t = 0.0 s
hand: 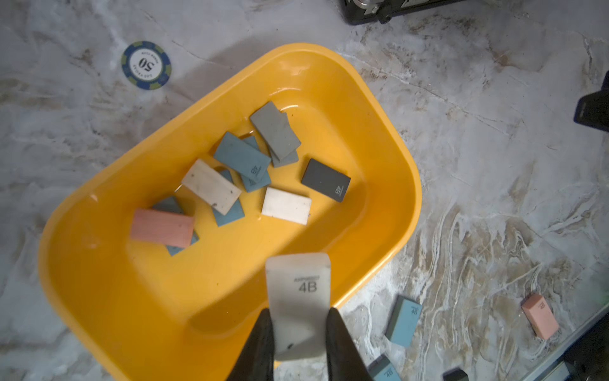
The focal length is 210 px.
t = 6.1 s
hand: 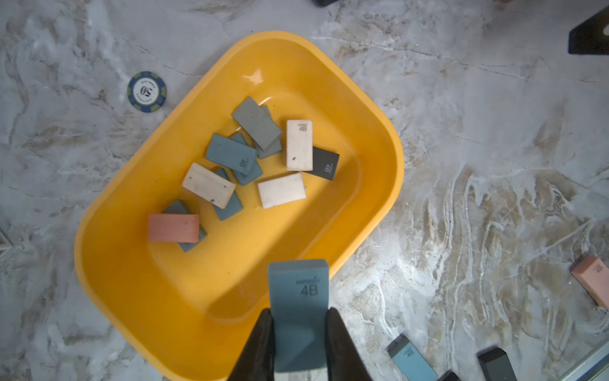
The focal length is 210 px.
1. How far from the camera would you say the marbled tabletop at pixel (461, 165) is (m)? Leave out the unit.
0.223
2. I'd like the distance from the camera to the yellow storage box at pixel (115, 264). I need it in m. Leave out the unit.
0.179
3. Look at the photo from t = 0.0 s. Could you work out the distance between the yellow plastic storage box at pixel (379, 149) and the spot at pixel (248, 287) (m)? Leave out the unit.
0.169
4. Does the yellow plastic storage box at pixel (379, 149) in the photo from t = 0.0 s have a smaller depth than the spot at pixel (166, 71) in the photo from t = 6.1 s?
Yep
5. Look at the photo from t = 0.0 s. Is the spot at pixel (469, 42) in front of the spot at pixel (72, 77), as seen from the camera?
Nope
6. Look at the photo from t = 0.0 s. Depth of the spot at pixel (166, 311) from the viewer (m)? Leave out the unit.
0.187
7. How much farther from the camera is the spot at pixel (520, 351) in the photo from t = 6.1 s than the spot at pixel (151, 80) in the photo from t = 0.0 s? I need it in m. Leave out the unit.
0.030
